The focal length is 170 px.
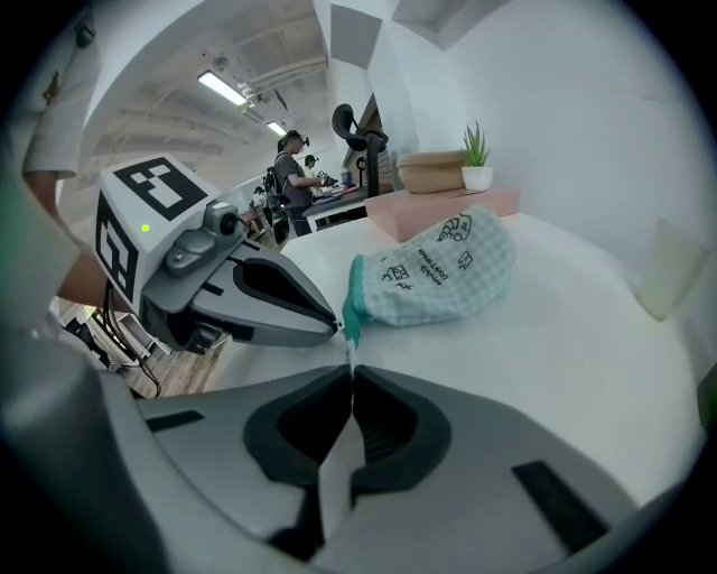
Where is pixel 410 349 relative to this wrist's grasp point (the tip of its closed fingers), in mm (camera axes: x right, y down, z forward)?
(49, 0, 20)

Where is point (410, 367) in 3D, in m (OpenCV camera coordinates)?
(0.039, 0.062, 0.115)

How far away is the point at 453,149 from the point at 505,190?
0.342 metres

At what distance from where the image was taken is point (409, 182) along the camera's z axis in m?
0.349

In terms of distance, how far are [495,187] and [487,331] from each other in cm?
34.5

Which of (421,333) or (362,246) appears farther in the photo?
(362,246)

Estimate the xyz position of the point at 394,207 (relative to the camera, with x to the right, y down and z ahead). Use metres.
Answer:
(0.064, -0.131, 0.279)

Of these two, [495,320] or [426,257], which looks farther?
[426,257]

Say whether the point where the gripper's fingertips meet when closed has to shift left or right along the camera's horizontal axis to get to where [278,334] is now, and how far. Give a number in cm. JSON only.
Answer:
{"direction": "left", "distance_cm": 4.8}

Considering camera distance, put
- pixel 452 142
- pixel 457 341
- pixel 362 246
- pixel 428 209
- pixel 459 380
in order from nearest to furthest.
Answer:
pixel 459 380 → pixel 457 341 → pixel 428 209 → pixel 362 246 → pixel 452 142

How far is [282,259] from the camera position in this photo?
154 millimetres

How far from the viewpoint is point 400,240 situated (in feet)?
0.958

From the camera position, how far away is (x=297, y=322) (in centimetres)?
11.4

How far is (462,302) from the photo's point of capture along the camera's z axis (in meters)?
0.132

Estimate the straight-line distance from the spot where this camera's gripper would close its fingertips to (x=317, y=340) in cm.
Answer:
3.1

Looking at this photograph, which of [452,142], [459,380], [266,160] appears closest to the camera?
[459,380]

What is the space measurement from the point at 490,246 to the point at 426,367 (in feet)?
0.380

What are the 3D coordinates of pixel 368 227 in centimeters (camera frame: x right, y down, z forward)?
(2.5, -14.2, 41.9)

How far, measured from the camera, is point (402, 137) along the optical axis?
558 millimetres

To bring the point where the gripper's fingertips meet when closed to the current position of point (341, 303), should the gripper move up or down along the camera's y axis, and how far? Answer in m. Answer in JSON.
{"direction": "up", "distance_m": 0.029}

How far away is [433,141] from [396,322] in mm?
655

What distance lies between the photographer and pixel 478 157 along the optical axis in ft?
0.795

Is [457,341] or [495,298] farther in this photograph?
[495,298]

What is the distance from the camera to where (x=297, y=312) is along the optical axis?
0.392 ft

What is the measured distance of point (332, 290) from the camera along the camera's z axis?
222mm

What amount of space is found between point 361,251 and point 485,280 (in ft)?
0.699

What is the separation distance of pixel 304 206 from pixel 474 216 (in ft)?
5.344
